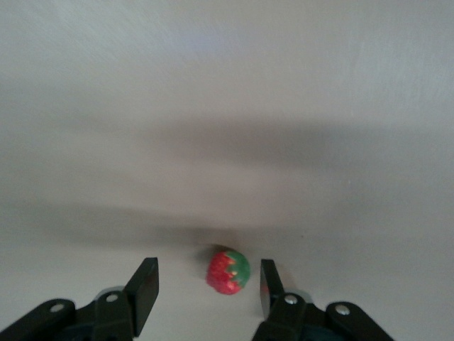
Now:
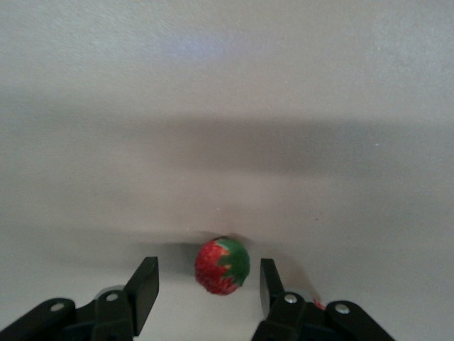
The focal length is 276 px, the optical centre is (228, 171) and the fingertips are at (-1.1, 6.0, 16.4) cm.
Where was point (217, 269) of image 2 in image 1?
[226, 275]
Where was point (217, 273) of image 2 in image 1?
[225, 278]
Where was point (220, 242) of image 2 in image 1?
[227, 253]
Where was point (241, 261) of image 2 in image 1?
[245, 266]
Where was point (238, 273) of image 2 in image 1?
[242, 277]
